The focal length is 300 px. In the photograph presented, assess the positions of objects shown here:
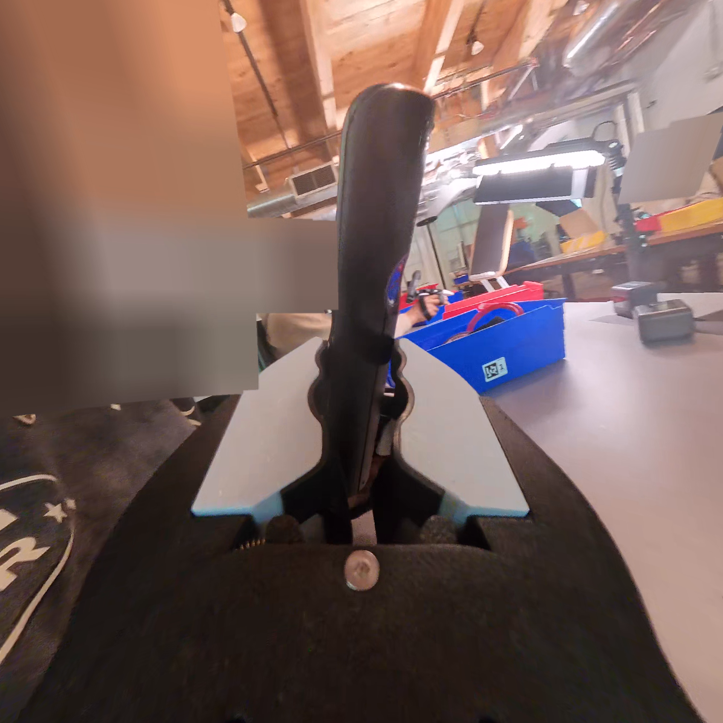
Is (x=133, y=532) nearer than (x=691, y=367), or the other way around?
(x=133, y=532)

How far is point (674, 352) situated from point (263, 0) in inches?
148.94

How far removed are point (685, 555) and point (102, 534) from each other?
13.45 inches

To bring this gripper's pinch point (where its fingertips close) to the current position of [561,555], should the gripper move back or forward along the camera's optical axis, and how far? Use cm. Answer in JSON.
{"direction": "back", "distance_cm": 8.9}

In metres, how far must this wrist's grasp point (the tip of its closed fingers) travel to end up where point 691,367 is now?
0.47

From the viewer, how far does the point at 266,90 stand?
324.4 cm

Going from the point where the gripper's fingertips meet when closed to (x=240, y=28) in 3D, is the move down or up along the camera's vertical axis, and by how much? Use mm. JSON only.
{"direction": "up", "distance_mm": 2605}

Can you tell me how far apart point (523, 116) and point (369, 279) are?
5.96 m

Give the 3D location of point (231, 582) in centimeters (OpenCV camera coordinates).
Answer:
(-2.1, 3.5, 4.8)

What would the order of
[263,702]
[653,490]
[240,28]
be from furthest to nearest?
[240,28], [653,490], [263,702]

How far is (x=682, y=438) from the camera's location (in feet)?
0.90

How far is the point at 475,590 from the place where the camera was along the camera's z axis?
4.8cm

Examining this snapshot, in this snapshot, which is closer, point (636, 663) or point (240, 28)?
point (636, 663)

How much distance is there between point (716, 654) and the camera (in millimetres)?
144

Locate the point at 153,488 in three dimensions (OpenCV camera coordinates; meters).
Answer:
(-0.046, 0.028, 0.066)

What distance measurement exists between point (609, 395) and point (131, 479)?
1.610 feet

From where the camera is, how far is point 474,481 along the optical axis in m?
0.07

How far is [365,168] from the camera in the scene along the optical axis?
9.1 centimetres

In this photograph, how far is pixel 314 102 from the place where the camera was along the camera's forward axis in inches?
149.36

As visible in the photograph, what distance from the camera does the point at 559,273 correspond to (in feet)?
9.00

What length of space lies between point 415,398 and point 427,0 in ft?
15.03

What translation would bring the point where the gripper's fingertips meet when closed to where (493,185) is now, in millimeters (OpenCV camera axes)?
(354, -464, 667)

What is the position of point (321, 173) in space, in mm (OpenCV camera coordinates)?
(-574, -2665, 4298)

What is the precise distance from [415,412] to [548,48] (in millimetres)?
5995

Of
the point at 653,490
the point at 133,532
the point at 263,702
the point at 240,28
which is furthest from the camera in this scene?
the point at 240,28

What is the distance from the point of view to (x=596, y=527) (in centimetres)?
6.0

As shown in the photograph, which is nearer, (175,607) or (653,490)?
(175,607)
